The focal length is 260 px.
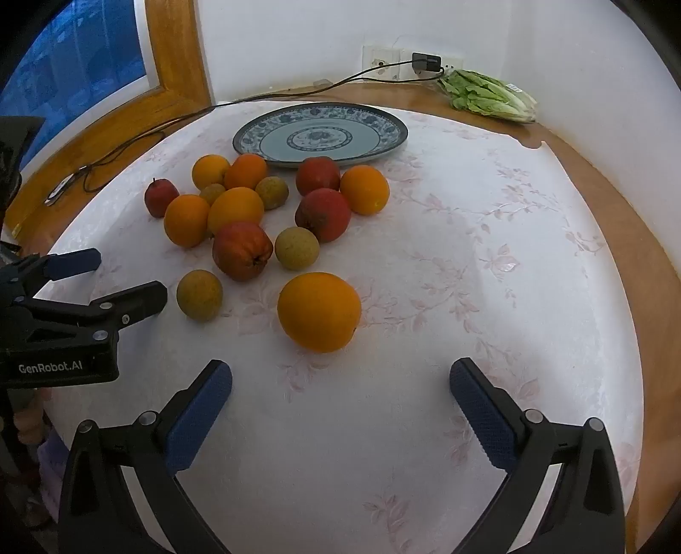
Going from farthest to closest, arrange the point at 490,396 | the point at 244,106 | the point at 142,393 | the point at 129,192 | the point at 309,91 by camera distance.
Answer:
the point at 309,91
the point at 244,106
the point at 129,192
the point at 142,393
the point at 490,396

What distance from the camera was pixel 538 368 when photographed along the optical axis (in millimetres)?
107

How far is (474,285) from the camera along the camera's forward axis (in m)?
0.14

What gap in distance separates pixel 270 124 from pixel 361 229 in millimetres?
204

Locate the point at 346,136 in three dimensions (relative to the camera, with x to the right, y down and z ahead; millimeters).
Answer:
(6, -155, 241)

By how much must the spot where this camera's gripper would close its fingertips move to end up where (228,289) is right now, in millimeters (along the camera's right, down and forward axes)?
(-65, -34, 10)

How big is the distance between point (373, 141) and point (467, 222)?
0.423 ft

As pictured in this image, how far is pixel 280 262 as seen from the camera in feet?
0.46

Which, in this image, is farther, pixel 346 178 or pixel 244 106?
pixel 244 106

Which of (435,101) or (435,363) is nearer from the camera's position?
(435,363)

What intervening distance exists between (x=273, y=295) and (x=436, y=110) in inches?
16.39

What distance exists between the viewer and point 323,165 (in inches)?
6.36

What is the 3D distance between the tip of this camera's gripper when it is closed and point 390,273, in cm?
5.3

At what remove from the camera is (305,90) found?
0.42 metres

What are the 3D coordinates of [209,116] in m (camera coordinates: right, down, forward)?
(-0.231, -0.296, 0.345)

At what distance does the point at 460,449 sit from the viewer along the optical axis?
89 mm

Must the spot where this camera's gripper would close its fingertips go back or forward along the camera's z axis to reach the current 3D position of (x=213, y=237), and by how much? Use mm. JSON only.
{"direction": "forward", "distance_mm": 19}

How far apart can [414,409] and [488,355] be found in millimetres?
48

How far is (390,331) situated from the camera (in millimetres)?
125

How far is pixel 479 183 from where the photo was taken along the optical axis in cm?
20.1

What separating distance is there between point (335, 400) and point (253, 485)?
55mm

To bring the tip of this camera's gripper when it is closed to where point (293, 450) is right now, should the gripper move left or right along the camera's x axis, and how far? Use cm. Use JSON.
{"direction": "left", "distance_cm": 2.1}

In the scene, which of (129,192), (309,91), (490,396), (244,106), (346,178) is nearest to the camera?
(490,396)

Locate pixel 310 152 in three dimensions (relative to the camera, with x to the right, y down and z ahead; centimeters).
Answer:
(-2.8, -12.3, 22.0)

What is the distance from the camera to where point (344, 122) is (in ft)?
0.87

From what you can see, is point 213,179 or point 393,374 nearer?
point 393,374

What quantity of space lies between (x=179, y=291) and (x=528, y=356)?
7.35 inches
